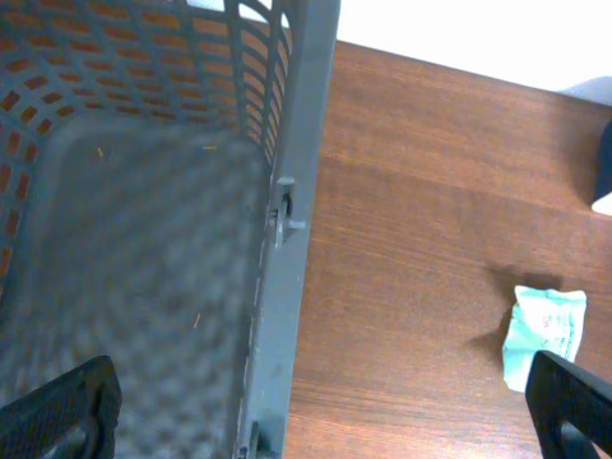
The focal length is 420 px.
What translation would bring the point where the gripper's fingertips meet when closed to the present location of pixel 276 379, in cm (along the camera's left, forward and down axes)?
(1.6, 7.5, 2.8)

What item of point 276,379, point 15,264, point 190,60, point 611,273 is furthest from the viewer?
point 611,273

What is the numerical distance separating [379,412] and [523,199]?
0.296m

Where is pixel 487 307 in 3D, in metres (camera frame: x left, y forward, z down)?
(-0.205, 0.456, 0.089)

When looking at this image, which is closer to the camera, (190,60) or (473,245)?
(190,60)

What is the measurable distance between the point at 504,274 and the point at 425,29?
293 millimetres

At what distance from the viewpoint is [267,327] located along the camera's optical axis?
6.85 inches

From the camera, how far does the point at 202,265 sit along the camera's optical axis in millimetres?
441

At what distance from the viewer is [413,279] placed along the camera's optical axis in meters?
0.459

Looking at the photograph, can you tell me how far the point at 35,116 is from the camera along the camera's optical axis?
0.409 metres

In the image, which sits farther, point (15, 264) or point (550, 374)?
point (15, 264)

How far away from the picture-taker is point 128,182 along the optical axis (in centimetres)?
44.8

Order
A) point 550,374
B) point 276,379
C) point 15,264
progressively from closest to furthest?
point 550,374, point 276,379, point 15,264

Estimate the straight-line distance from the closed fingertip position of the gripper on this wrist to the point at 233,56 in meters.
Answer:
0.280

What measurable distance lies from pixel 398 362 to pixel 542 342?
154 mm

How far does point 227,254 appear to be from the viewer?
17.47 inches

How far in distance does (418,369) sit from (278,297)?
32.2cm

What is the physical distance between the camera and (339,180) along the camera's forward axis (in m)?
0.477

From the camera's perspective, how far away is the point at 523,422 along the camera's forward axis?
435 mm

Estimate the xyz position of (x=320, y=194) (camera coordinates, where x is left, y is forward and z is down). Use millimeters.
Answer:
(-17, 474, -40)

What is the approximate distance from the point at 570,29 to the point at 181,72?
1.270 feet

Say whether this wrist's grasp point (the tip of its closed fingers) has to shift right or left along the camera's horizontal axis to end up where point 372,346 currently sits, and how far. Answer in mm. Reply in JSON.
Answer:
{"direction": "right", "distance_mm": 69}

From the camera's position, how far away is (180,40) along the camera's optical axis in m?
0.322

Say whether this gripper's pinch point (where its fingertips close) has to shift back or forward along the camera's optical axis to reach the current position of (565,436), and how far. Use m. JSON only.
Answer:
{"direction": "back", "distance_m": 0.017}

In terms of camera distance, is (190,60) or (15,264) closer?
(190,60)

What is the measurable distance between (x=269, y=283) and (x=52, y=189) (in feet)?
1.206

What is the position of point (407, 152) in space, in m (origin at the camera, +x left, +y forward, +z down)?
(-0.120, 0.486, -0.091)
